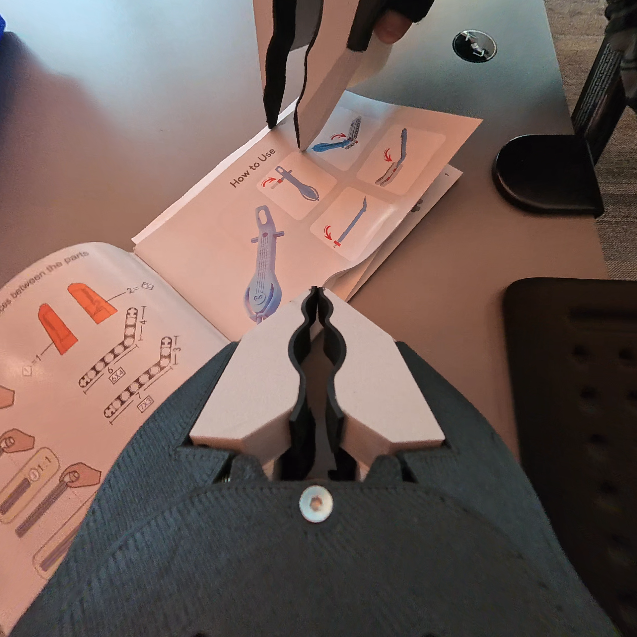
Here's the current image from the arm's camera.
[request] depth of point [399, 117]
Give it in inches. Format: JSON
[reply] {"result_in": 7}
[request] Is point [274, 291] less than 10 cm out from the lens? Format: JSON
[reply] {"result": false}
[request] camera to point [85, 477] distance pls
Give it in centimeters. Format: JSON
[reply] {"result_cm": 13}
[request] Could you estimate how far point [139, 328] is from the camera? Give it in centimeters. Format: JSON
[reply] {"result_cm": 14}
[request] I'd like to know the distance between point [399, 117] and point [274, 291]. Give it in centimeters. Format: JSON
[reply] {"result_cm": 15}
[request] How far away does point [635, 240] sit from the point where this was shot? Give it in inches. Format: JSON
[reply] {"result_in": 38}
